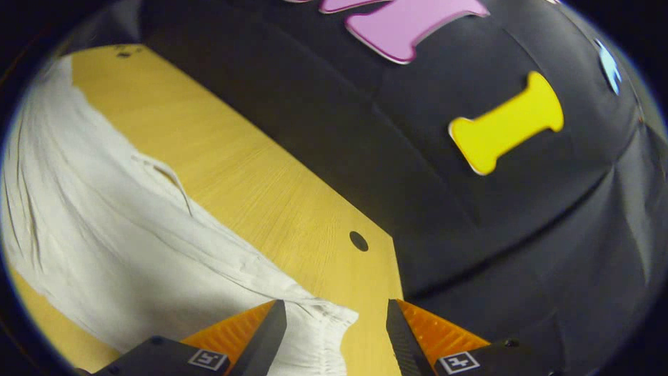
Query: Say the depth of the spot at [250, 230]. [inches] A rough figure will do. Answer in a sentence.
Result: Measured from the camera, the spot at [250, 230] is 11 inches away.
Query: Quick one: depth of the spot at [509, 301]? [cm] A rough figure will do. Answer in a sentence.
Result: Along the camera's viewing axis, the spot at [509, 301] is 41 centimetres out.
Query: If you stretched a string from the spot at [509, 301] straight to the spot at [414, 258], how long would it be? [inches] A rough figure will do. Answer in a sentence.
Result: In the real scene, the spot at [509, 301] and the spot at [414, 258] are separated by 13 inches, point to point.
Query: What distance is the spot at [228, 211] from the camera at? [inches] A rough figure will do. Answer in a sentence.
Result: The depth of the spot at [228, 211] is 11 inches.
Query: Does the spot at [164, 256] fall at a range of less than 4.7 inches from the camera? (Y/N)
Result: N
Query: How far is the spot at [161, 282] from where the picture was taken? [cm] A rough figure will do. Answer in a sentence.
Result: The camera sees the spot at [161, 282] at a depth of 14 centimetres.
